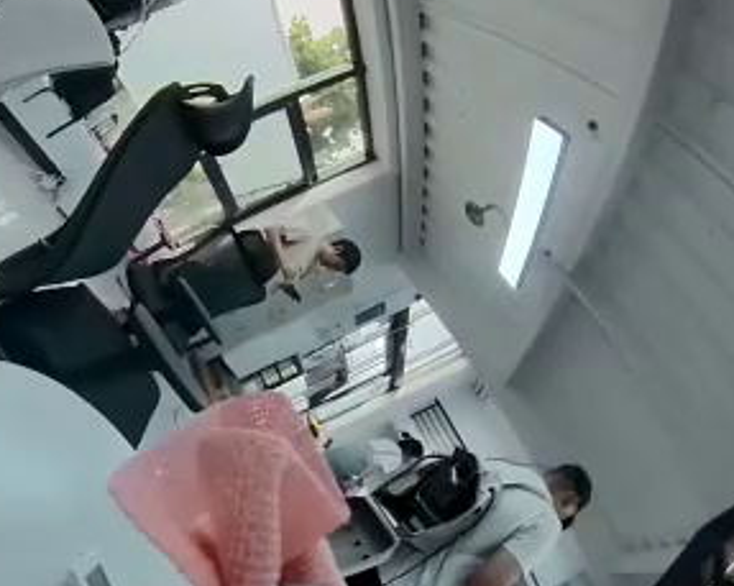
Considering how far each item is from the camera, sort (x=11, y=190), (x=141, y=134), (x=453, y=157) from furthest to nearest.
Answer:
(x=453, y=157) > (x=11, y=190) > (x=141, y=134)

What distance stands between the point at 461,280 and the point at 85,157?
3.43 metres

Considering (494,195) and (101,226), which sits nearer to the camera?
(101,226)

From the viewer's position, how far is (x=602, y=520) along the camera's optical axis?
2812 mm

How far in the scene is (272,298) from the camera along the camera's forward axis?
3.63 m

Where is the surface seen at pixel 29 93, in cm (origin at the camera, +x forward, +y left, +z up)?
(181.1, 192.8, 141.6)

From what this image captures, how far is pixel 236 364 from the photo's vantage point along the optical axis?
4.05m

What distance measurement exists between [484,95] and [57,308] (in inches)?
112.26

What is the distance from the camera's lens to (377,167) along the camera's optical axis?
3.82m

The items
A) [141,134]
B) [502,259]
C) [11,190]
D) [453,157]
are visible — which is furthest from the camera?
[453,157]

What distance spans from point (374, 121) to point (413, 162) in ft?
1.63

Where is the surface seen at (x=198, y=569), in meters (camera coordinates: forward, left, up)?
(0.067, 0.036, -0.063)

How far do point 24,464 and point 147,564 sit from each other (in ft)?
0.66

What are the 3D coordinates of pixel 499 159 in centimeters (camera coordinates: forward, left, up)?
(289.4, -95.5, 95.4)

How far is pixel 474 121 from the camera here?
2950 mm

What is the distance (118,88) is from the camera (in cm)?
229.3

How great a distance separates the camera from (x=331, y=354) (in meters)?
4.99

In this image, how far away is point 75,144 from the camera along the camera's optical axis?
84.65 inches

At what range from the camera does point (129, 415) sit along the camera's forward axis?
835mm

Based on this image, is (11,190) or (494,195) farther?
(494,195)

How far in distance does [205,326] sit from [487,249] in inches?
110.95

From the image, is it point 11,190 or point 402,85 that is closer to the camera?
point 11,190

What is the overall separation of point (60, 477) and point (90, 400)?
1.685ft
